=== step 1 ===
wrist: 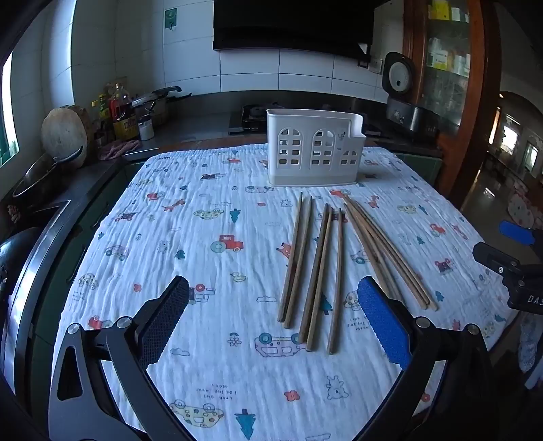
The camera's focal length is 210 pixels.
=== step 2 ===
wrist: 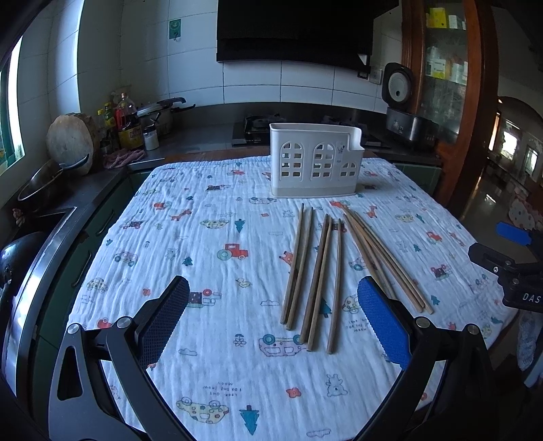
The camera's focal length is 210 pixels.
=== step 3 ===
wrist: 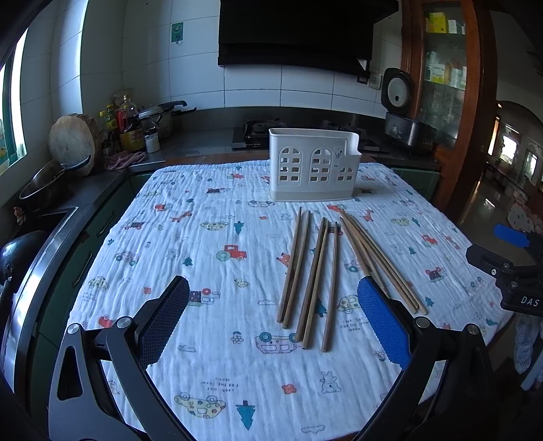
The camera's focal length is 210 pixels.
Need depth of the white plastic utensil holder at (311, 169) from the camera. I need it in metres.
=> 0.404
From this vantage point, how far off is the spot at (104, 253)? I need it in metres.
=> 0.288
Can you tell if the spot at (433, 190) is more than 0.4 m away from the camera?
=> Yes
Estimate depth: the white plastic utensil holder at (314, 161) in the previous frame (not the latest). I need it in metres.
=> 0.387
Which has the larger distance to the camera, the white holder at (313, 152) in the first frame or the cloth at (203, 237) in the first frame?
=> white holder
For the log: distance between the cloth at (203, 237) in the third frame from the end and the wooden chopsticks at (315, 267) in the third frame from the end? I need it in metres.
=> 0.165
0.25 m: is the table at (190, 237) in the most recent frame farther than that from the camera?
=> Yes
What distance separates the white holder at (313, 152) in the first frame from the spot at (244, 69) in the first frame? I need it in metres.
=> 0.940
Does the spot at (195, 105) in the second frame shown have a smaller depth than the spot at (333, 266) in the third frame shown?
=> No
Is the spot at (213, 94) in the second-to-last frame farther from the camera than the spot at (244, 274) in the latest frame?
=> Yes
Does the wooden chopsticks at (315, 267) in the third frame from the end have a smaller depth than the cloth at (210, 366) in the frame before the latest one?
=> No
